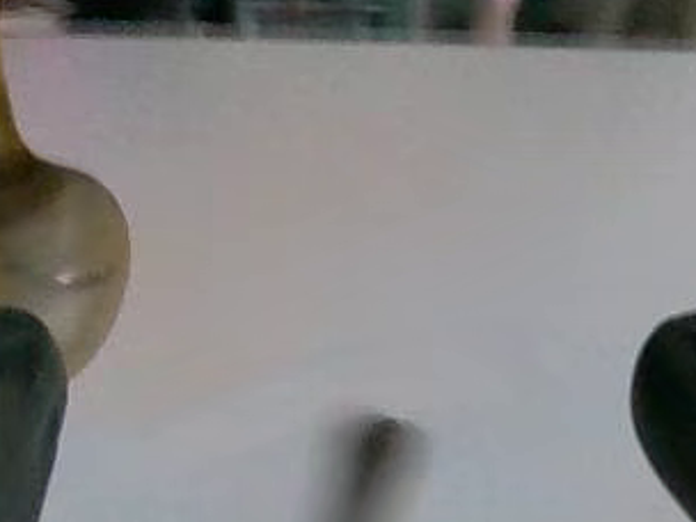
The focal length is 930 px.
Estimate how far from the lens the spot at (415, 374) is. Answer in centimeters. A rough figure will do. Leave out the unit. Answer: 29
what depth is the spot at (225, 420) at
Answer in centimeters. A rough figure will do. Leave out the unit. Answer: 26
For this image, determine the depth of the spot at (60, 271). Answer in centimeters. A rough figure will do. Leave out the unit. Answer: 17
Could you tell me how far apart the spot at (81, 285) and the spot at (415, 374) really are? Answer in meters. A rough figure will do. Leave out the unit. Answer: 0.14
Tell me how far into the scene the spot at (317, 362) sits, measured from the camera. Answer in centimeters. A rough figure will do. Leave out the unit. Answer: 29
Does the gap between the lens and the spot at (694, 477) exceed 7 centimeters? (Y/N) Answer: Y
